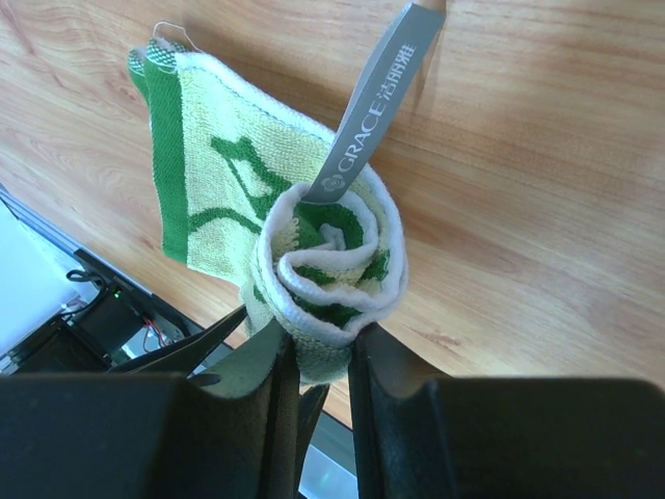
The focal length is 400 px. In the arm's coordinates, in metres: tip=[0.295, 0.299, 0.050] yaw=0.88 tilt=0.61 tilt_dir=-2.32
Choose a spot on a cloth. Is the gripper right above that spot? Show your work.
Cloth: pixel (236, 156)
Where the gripper would land: (371, 246)
Error right in the image ≈ -0.051 m
Error up in the image ≈ 0.035 m
Image right, in the arm's axes = (cos(yaw), sin(yaw)) = (cos(0.88), sin(0.88)) = (0.637, 0.771)
Image up, in the arm's axes = (-sin(yaw), cos(yaw)) = (-0.771, 0.637)
Move = error right * image right + error up * image up = -0.051 * (0.637, 0.771) + 0.035 * (-0.771, 0.637) = (-0.059, -0.017) m
Goal = tip + move = (0.295, 0.299) + (-0.059, -0.017) = (0.236, 0.282) m
Length of the move = sqrt((-0.059)^2 + (-0.017)^2) = 0.061 m
Lined up (within 0.02 m)? 0.061 >= 0.02, so no
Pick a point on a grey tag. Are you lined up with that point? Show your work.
Grey tag: pixel (396, 59)
Where the gripper would land: (371, 246)
Error right in the image ≈ 0.005 m
Error up in the image ≈ 0.081 m
Image right, in the arm's axes = (cos(yaw), sin(yaw)) = (cos(0.88), sin(0.88)) = (0.637, 0.771)
Image up, in the arm's axes = (-sin(yaw), cos(yaw)) = (-0.771, 0.637)
Move = error right * image right + error up * image up = 0.005 * (0.637, 0.771) + 0.081 * (-0.771, 0.637) = (-0.059, 0.055) m
Goal = tip + move = (0.295, 0.299) + (-0.059, 0.055) = (0.236, 0.354) m
Length of the move = sqrt((-0.059)^2 + 0.055^2) = 0.081 m
Lined up (within 0.02 m)? 0.081 >= 0.02, so no
